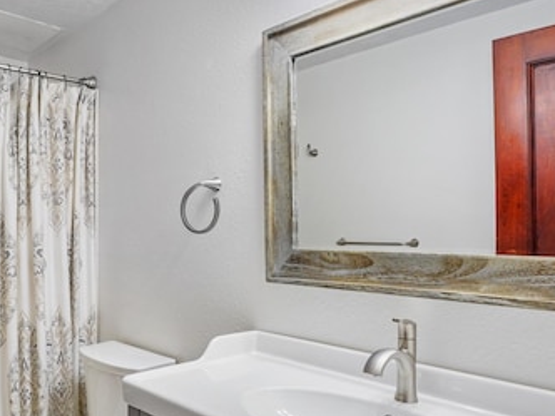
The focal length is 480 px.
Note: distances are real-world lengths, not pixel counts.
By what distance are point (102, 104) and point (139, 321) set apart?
3.30 ft

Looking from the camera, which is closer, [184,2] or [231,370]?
[231,370]

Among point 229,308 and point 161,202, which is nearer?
point 229,308

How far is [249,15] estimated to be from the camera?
60.0 inches

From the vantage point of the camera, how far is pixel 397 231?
121 cm

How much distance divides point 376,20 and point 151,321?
1291mm

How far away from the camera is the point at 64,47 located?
2.37 m

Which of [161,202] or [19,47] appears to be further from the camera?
[19,47]

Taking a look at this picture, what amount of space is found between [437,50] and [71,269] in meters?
1.65

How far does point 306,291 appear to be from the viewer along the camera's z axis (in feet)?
4.39

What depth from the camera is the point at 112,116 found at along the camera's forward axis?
6.74 feet

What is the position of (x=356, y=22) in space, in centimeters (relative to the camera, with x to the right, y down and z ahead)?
(19, -47, 129)

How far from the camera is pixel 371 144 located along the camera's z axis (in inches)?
50.4

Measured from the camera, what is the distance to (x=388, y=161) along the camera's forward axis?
1243mm

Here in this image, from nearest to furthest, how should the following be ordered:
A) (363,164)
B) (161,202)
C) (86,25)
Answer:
(363,164) → (161,202) → (86,25)

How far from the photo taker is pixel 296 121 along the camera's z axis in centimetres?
140

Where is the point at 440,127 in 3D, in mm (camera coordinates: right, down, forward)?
(354, -178, 1170)

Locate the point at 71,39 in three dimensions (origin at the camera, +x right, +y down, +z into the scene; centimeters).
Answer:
(-106, -86, 233)

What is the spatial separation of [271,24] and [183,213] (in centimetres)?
64

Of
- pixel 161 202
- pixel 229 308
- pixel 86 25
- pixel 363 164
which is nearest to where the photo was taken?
pixel 363 164

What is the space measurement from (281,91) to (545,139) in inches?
26.2

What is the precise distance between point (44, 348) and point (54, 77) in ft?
3.85

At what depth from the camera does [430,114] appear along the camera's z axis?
119cm
